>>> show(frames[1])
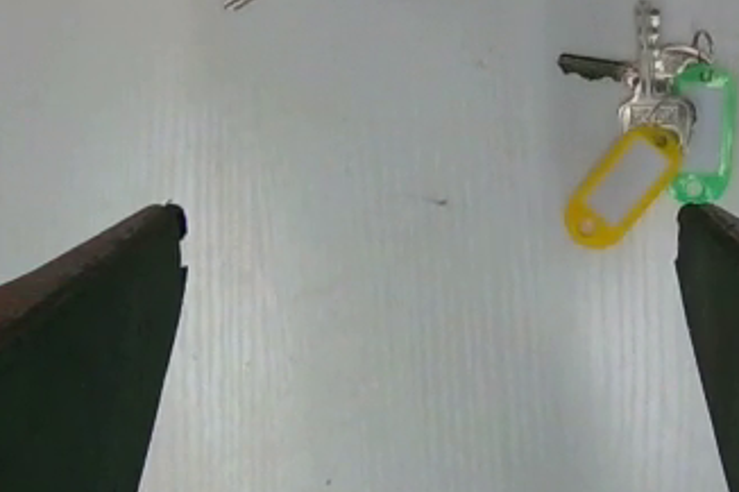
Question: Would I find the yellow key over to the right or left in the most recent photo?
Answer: right

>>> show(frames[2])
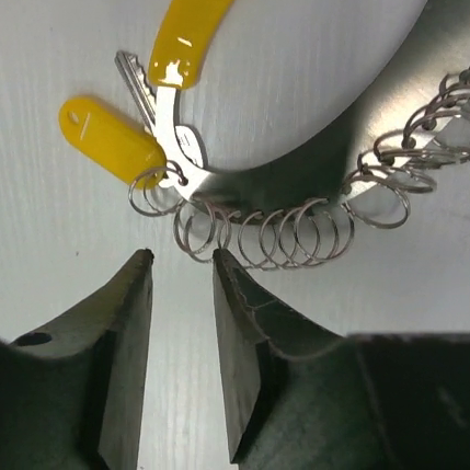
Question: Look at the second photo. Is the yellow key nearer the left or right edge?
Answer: left

